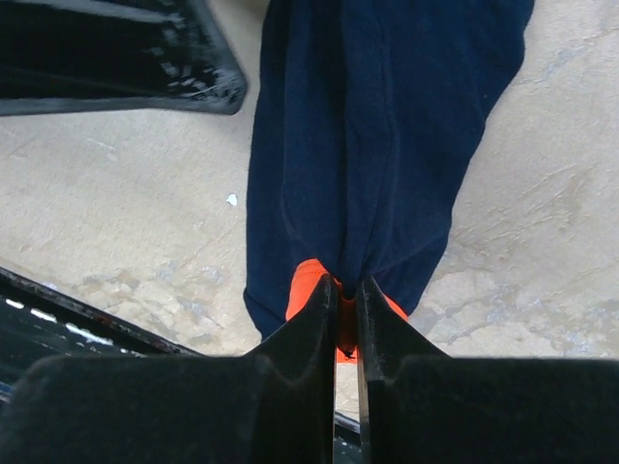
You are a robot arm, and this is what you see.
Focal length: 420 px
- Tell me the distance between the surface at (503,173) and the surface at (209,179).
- About 14.3 centimetres
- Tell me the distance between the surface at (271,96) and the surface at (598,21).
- About 14.4 centimetres
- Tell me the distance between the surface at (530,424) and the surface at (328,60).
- About 14.4 centimetres
